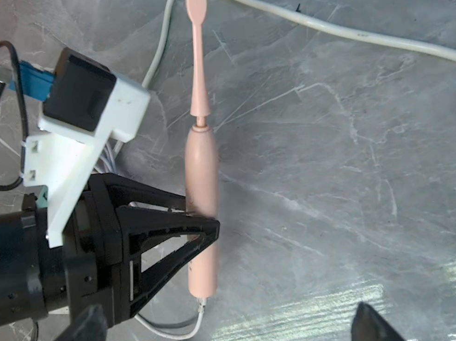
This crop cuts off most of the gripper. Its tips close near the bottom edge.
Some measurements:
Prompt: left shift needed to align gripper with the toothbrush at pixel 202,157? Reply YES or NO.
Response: YES

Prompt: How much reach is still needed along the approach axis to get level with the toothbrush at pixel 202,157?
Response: About 13.1 centimetres along the axis.

